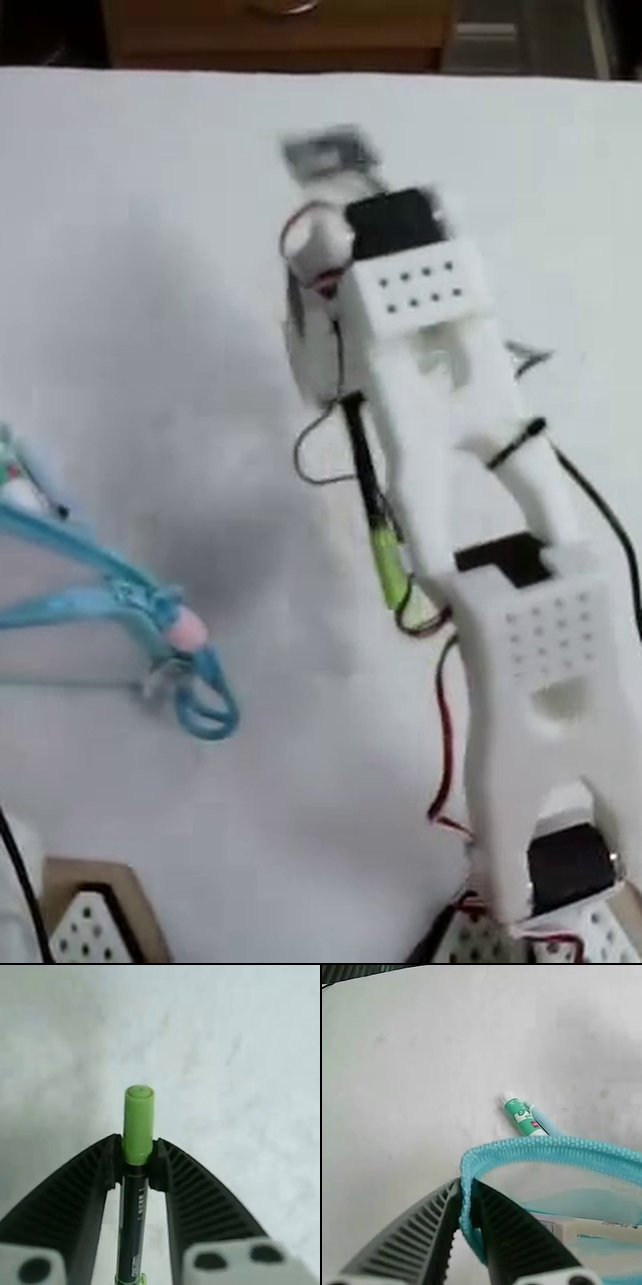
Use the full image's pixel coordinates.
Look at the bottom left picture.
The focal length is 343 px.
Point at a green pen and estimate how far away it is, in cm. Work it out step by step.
Position in the image: (137, 1114)
Endpoints: (122, 1184), (147, 1185)
Apparent size = √((147 − 122)² + (1185 − 1184)²) = 25 px
Physical size ≈ 1.0 cm
Distance = focal length × physical size ÷ apparent size = 343 × 1.0 ÷ 25 = 13.7 cm
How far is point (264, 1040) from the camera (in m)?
0.198
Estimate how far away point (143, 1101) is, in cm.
13.0
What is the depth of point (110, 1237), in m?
0.242
